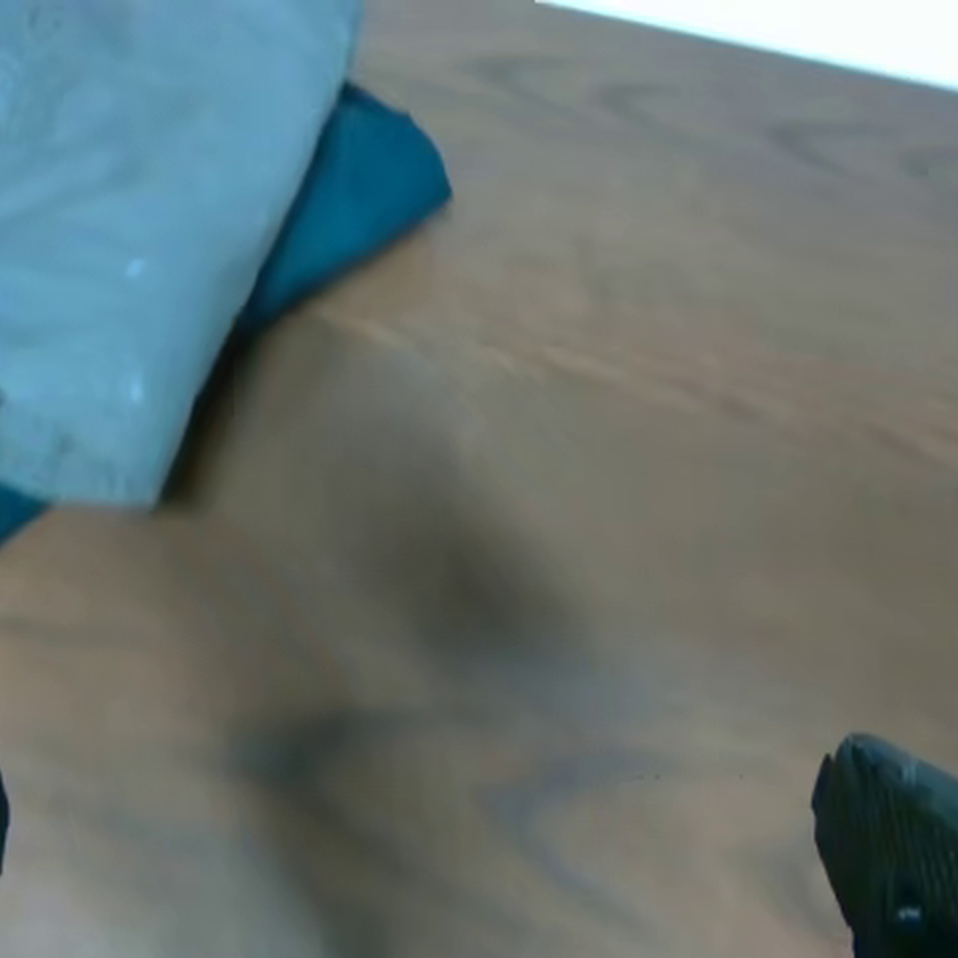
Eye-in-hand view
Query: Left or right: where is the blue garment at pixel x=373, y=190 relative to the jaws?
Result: My answer: left.
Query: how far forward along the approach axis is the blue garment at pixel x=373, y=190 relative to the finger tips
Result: 383 mm ahead.
